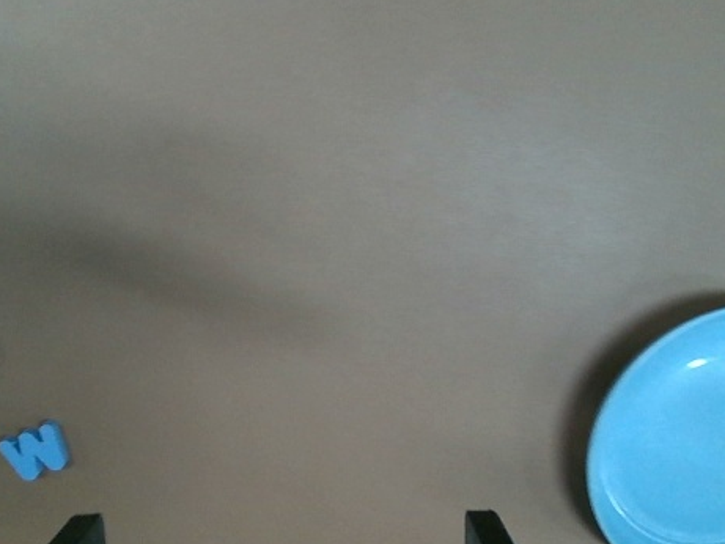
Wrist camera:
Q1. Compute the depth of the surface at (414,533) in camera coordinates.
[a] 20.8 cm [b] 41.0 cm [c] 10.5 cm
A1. b

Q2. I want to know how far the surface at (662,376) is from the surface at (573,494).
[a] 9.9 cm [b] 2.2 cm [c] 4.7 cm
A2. a

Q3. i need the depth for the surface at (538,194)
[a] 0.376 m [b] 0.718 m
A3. a

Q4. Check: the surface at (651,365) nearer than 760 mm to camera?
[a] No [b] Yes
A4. b

